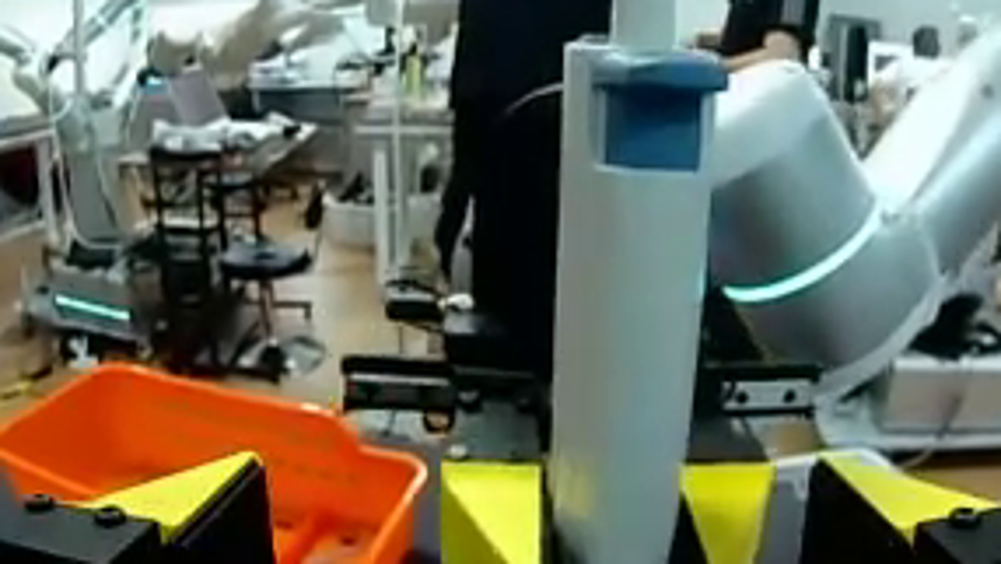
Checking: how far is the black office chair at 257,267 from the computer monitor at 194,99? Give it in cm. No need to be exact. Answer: I get 62 cm.
